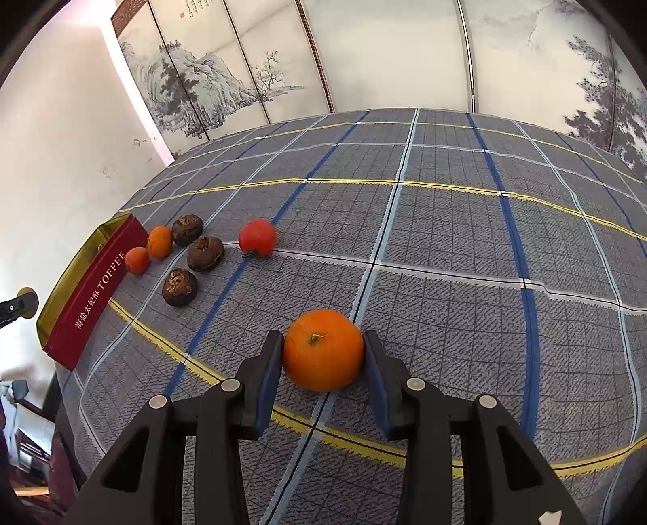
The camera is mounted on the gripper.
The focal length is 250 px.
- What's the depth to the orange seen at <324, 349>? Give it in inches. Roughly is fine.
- It's about 4 inches away.
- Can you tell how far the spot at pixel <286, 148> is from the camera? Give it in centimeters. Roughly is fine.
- Approximately 37 centimeters.
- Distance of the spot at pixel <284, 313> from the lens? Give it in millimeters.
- Roughly 157 millimeters from the viewpoint.
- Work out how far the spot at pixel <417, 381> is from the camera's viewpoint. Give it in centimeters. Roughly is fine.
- The depth is 8 centimeters.
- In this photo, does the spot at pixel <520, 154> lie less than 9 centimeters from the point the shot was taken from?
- no
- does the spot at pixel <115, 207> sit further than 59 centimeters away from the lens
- yes
